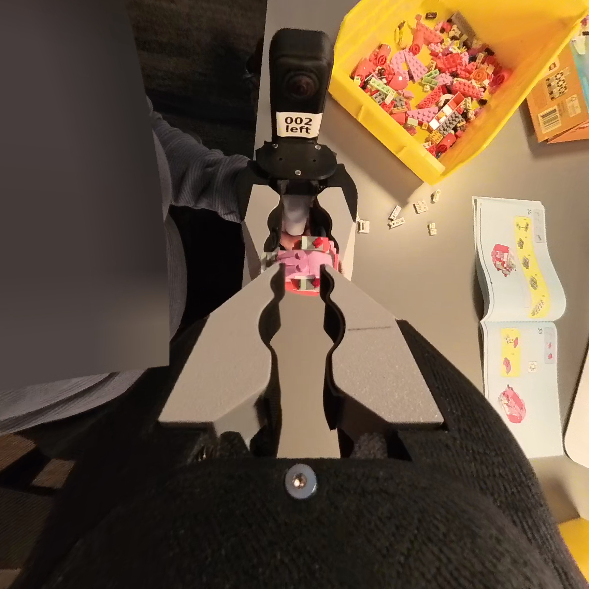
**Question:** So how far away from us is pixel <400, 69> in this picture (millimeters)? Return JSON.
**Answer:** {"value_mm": 402}

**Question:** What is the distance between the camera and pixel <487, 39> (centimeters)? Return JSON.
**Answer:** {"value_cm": 42.3}

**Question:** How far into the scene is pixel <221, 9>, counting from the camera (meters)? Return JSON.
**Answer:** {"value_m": 1.102}

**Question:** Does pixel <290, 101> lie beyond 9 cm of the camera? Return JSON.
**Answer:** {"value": true}

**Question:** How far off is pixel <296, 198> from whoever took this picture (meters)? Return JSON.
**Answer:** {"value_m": 0.254}

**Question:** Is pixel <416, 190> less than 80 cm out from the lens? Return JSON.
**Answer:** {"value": true}

